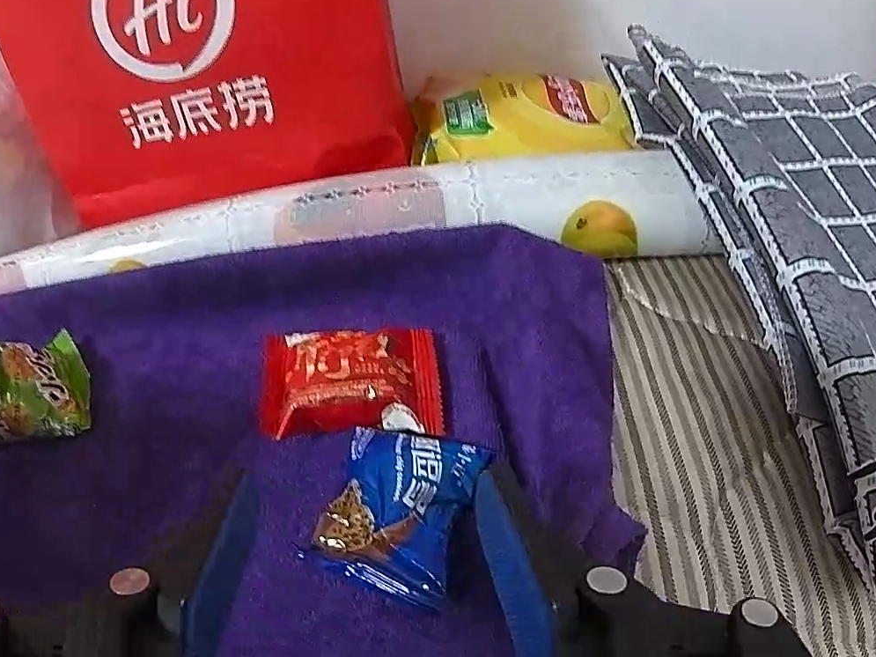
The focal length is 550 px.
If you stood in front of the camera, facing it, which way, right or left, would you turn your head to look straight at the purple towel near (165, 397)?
Right
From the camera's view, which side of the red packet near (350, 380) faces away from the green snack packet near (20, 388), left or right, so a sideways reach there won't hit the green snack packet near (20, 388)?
Right
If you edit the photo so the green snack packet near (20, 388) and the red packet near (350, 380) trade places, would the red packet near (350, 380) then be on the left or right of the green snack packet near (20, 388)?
Left
